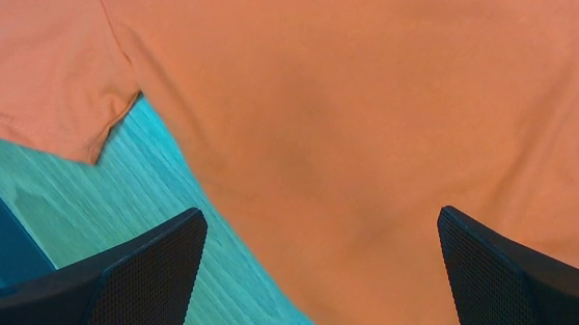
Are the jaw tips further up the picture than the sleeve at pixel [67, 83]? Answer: no
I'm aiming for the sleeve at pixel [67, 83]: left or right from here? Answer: left
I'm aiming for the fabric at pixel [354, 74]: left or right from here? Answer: right
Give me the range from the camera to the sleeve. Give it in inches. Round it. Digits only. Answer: 11
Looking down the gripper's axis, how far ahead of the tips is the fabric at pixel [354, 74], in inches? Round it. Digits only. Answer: 6
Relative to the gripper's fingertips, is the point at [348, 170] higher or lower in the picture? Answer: higher
